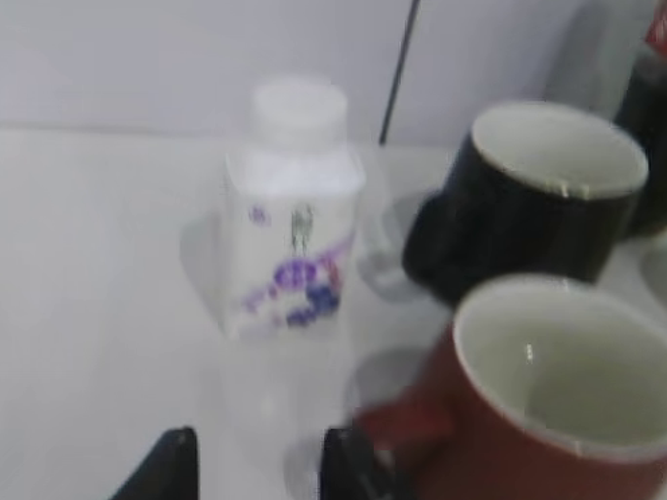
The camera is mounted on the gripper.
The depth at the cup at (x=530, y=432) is 19 centimeters.
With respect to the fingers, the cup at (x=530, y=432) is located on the right.
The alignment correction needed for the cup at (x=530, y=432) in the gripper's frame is 8 centimeters right and 3 centimeters down.
